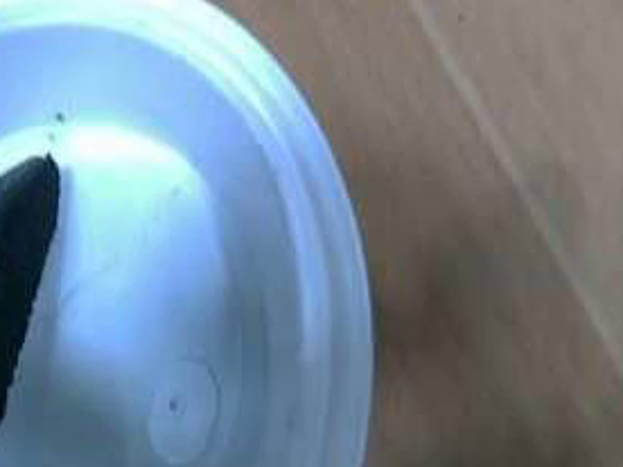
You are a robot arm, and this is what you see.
Please tell me whether the point at (524, 276) or the point at (357, 441) is farther from the camera.
point at (524, 276)
The white round disc at (183, 298) is how far from the camera, in meters? Round it. Digits only.
0.14
For this image, determine the depth of the point at (278, 380). Answer in meters. Round it. Digits only.
0.13
Give the depth of the point at (452, 339) relative to the camera. Answer in meters. Round it. Digits only.
0.15
Find the distance between the point at (314, 283) and the camera. Answer in meters. Round it. Digits only.
0.13
Does the point at (71, 389) lie beyond 0.1 meters of the camera? Return a boolean.
True
What is the distance between the camera and the point at (46, 5), in meters? Round it. Digits only.
0.14
